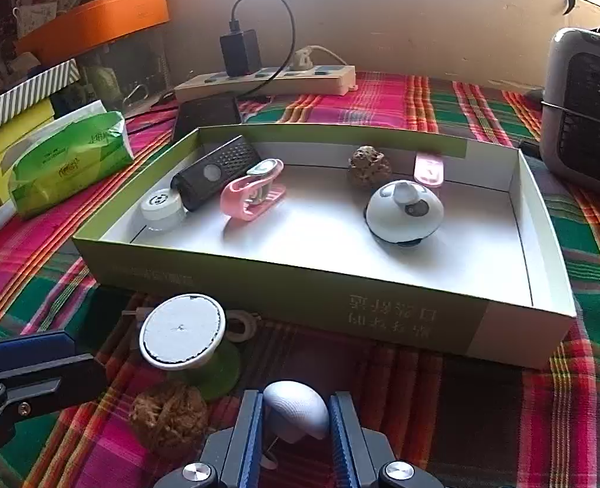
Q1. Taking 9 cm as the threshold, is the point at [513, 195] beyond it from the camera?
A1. yes

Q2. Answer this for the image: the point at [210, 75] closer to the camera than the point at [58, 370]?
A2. no

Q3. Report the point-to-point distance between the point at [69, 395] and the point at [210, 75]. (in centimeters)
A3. 52.6 cm

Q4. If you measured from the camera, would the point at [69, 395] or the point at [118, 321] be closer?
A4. the point at [69, 395]

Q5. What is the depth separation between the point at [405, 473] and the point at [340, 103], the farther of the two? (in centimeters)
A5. 32.5 cm

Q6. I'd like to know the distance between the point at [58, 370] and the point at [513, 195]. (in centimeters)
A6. 26.6 cm

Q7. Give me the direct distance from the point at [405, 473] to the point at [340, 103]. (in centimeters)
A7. 39.0 cm

